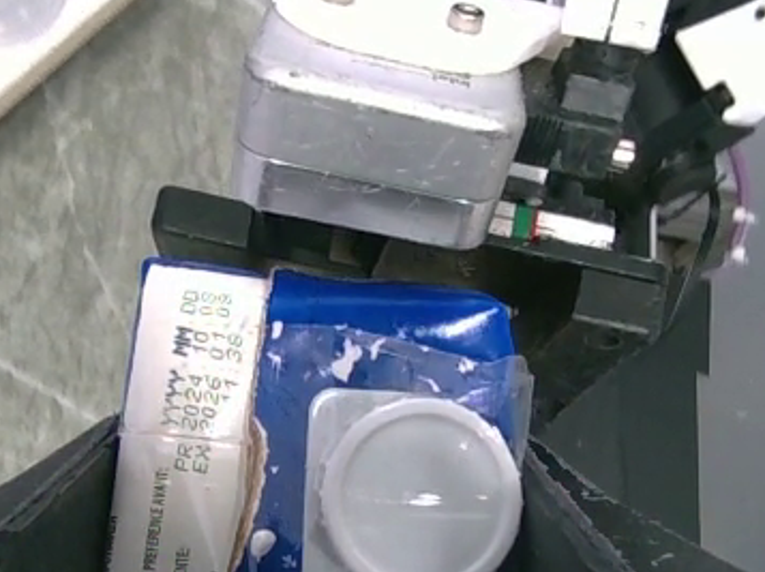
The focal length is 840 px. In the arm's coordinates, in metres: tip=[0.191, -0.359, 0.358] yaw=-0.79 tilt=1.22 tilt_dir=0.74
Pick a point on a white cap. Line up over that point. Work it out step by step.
White cap: at (421, 495)
Where the gripper would land: (319, 441)
Error right in the picture ≈ 0.011 m
Error up in the picture ≈ -0.014 m
Picture right, in the arm's axes = (cos(yaw), sin(yaw)) = (cos(-0.79), sin(-0.79)) = (0.704, -0.710)
Picture up, in the arm's axes = (-sin(yaw), cos(yaw)) = (0.710, 0.704)
Move = error right · picture right + error up · picture up = 0.011 · (0.704, -0.710) + (-0.014) · (0.710, 0.704) = (-0.002, -0.018) m
Goal = tip + move = (0.191, -0.359) + (-0.002, -0.018) = (0.189, -0.377) m
Distance to move = √((-0.002)² + (-0.018)²) = 0.018 m
Lined up before moving (within 0.02 m)? 0.018 < 0.02, so yes
